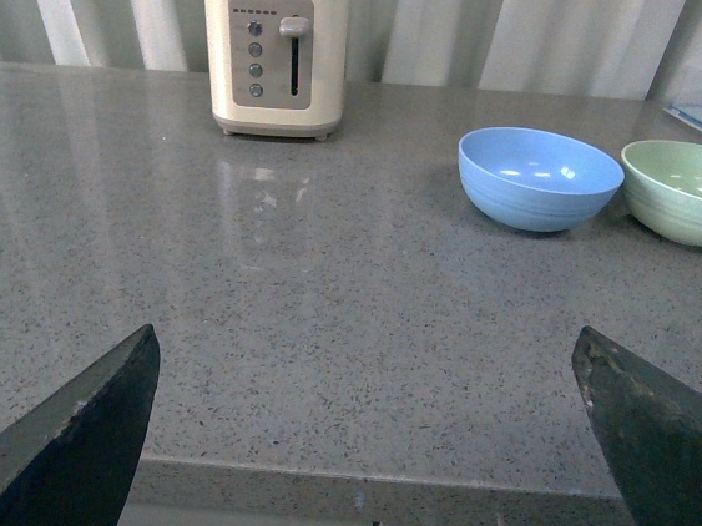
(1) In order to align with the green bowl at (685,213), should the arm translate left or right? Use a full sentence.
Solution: Relative to the end effector, the green bowl at (685,213) falls on the right.
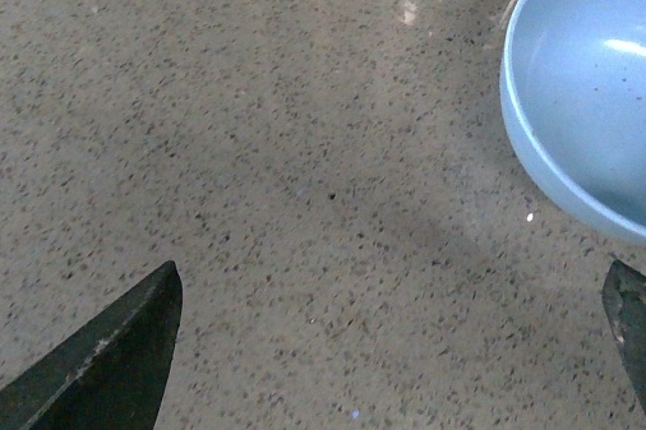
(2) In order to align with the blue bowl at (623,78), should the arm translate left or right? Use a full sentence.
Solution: Relative to the end effector, the blue bowl at (623,78) falls on the right.
